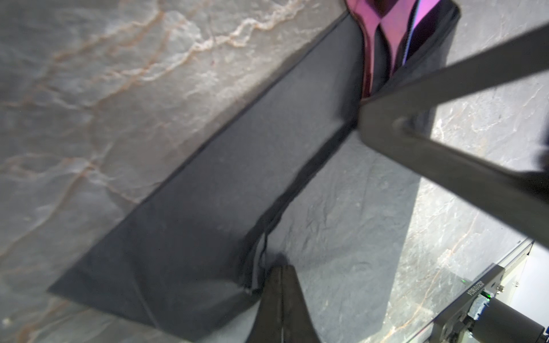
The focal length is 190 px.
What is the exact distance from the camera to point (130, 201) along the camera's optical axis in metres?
0.062

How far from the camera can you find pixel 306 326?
6.1 cm

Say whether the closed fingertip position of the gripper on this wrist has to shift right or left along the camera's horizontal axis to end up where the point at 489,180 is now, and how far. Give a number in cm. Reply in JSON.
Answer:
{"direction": "right", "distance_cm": 6.1}

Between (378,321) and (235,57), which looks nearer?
(235,57)

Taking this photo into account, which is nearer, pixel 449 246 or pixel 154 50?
pixel 154 50

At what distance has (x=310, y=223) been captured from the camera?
9.6 cm

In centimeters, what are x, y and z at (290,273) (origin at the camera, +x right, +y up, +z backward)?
(0.5, -4.3, -8.5)

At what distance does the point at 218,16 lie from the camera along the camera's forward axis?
0.200ft

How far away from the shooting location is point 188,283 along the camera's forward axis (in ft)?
0.249

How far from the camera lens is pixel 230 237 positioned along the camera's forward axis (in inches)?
3.12

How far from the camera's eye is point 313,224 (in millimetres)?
98

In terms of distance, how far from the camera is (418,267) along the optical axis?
0.581ft

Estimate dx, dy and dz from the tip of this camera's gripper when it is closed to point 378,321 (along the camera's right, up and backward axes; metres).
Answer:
(0.084, -0.068, -0.065)

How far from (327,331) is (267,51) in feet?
0.516

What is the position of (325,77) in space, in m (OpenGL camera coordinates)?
(0.020, 0.036, -0.082)

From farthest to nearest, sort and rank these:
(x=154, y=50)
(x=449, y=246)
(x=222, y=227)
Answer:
(x=449, y=246) > (x=222, y=227) > (x=154, y=50)

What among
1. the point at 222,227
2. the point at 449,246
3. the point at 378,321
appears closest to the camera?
the point at 222,227

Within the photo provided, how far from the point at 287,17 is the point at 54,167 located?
0.085 m

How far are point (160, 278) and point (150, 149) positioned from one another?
1.74 inches

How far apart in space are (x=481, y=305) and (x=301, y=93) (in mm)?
385

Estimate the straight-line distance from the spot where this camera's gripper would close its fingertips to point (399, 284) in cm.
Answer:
13.5

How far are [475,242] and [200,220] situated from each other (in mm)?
326

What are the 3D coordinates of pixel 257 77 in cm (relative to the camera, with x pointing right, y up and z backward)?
(-0.7, 3.1, -7.1)

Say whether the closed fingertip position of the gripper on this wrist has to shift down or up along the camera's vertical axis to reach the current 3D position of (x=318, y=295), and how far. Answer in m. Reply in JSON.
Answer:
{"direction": "down", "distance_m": 0.019}

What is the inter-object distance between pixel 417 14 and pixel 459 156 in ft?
0.246

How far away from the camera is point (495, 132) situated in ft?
0.598
